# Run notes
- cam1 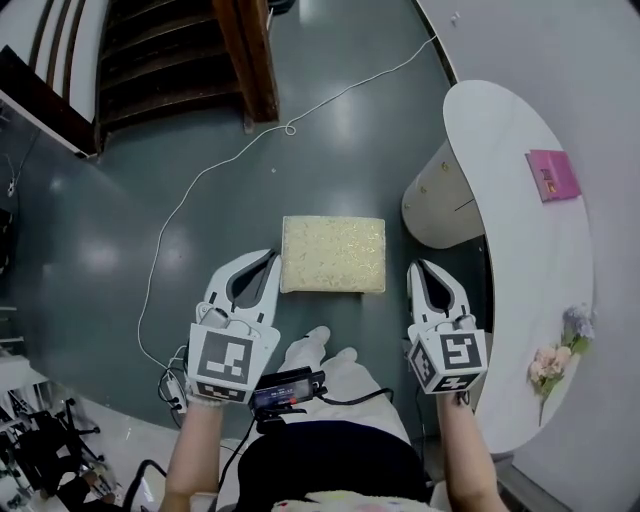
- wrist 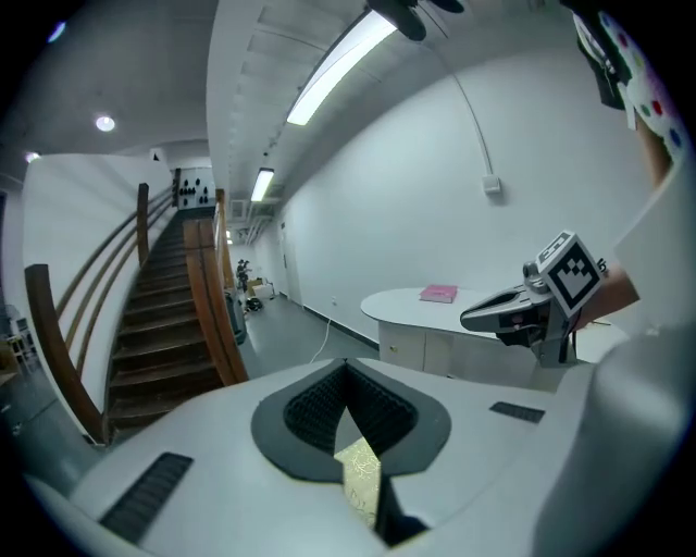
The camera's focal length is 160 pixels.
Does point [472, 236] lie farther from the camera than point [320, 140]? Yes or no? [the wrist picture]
No.
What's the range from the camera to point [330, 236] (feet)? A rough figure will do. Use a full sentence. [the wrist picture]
Point [330, 236] appears at a camera distance of 6 feet.
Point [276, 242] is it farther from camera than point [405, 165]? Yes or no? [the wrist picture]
Yes.
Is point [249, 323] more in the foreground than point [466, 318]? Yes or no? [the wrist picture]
No.
